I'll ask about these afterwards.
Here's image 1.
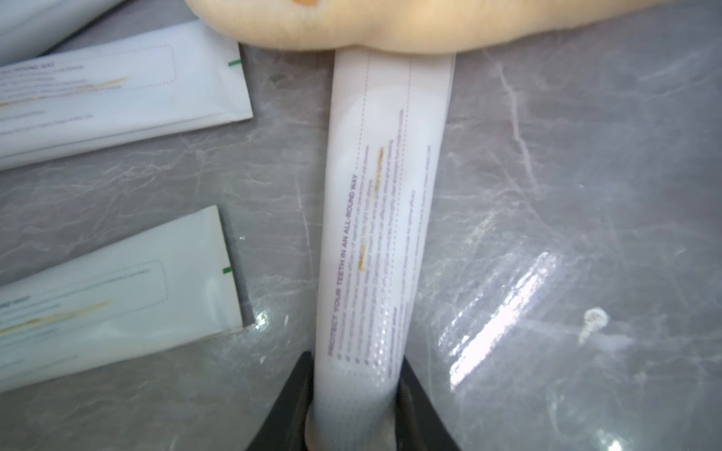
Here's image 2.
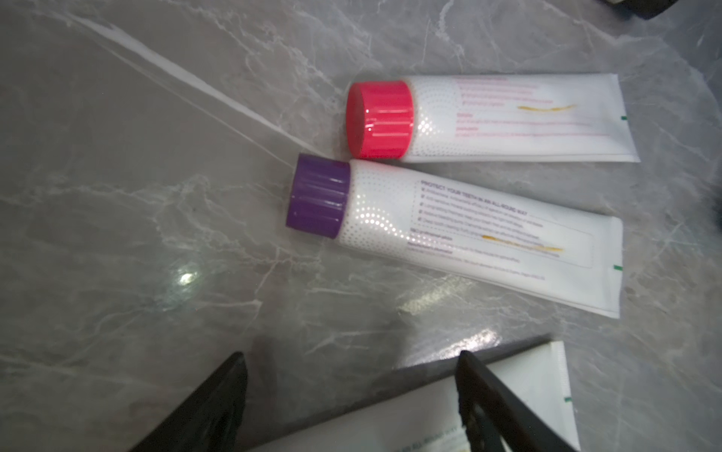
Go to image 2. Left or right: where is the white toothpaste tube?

Right

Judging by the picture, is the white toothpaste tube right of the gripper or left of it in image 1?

Left

